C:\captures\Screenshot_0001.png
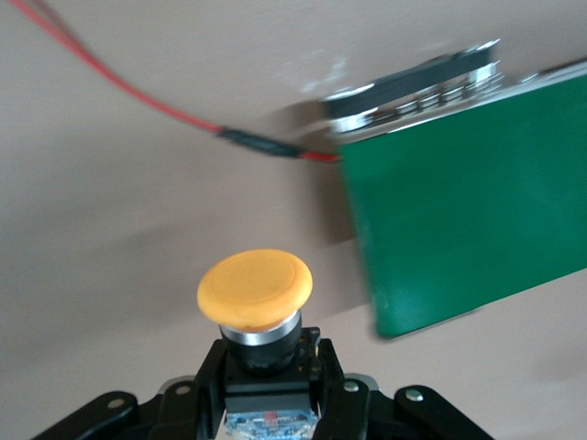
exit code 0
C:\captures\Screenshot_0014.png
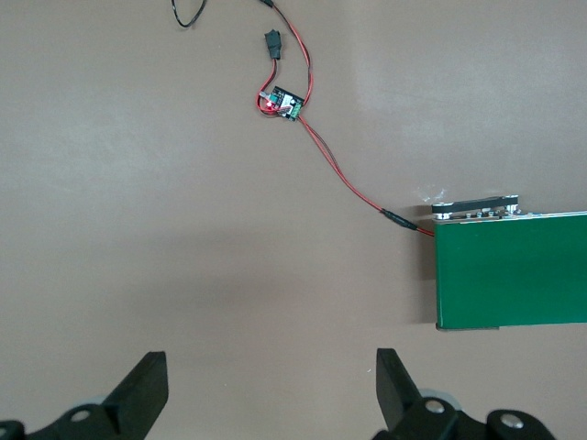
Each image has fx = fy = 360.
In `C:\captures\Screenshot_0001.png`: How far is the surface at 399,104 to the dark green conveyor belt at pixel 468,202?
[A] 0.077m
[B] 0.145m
A
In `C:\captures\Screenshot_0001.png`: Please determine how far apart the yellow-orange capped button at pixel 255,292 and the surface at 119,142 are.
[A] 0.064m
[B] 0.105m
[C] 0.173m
C
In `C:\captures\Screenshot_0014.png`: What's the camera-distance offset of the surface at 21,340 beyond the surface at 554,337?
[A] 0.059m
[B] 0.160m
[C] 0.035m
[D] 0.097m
D
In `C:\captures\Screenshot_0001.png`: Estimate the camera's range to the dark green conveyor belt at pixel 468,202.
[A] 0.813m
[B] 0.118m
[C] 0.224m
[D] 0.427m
C
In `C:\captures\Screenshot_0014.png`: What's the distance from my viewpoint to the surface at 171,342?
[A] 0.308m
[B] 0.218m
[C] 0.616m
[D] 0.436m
C
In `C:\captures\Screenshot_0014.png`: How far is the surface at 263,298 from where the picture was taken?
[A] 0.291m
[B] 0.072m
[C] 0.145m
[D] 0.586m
D
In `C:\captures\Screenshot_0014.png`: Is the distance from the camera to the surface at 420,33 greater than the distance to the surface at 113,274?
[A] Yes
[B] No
B
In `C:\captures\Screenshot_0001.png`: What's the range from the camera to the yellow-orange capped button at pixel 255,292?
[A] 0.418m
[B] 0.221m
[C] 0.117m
C
